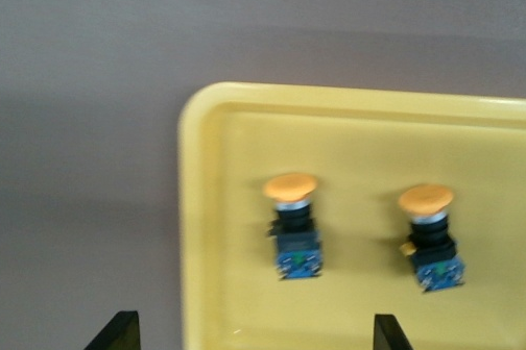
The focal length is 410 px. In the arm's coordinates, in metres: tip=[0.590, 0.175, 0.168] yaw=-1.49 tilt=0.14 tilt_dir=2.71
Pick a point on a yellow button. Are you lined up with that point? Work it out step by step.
Yellow button: at (292, 186)
Where the gripper would land: (284, 213)
Offset right in the image ≈ 0.007 m
Offset up in the image ≈ 0.020 m
Image right, in the arm's axes = (cos(yaw), sin(yaw)) = (cos(-1.49), sin(-1.49)) = (0.081, -0.997)
Image up, in the arm's axes = (-sin(yaw), cos(yaw)) = (0.997, 0.081)
Move = offset right × image right + offset up × image up = 0.007 × (0.081, -0.997) + 0.020 × (0.997, 0.081) = (0.021, -0.005) m
Target = tip + move = (0.590, 0.175) + (0.021, -0.005) = (0.611, 0.170) m
Distance to move = √(0.021² + (-0.005)²) = 0.022 m
Lined up (within 0.02 m)? 0.022 ≥ 0.02, so no
